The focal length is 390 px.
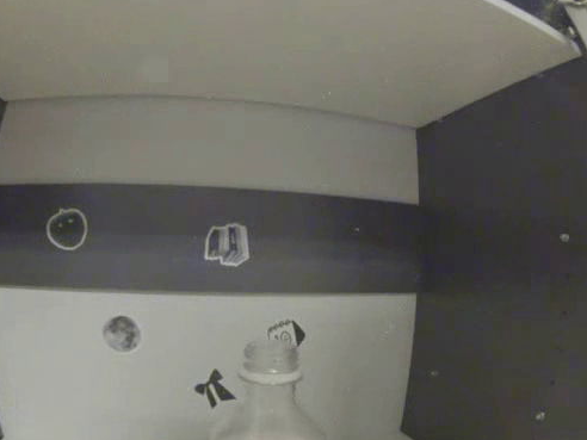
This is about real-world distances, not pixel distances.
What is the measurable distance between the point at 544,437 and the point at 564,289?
0.141m

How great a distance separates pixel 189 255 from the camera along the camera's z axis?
37.8cm

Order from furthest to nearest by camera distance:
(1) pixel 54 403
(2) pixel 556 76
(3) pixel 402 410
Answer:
(3) pixel 402 410, (1) pixel 54 403, (2) pixel 556 76

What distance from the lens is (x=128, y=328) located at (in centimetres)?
34.8

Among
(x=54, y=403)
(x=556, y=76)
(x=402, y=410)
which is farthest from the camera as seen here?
(x=402, y=410)

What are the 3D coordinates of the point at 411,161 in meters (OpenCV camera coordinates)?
(0.153, -0.089, 0.477)

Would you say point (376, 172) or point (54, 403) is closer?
point (54, 403)

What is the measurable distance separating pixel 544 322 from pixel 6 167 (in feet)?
1.824

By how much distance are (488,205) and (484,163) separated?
5.1cm

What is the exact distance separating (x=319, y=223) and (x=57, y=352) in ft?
1.077

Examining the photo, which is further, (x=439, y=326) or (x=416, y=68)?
(x=439, y=326)

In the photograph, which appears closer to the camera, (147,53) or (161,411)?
(147,53)

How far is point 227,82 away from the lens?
374 mm

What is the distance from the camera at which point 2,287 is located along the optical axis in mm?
313

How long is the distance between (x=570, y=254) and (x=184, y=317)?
367 millimetres

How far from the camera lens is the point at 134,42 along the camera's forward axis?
10.88 inches

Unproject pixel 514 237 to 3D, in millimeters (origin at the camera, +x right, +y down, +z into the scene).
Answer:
(206, 12, 312)

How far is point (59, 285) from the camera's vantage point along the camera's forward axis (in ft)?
1.095

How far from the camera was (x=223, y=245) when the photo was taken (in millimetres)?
390

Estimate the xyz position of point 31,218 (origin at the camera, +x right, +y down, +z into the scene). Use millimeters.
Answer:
(-273, -11, 335)

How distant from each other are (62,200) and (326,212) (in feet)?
0.948

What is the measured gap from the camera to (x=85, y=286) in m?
0.342

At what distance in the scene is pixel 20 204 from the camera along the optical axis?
33.2 centimetres
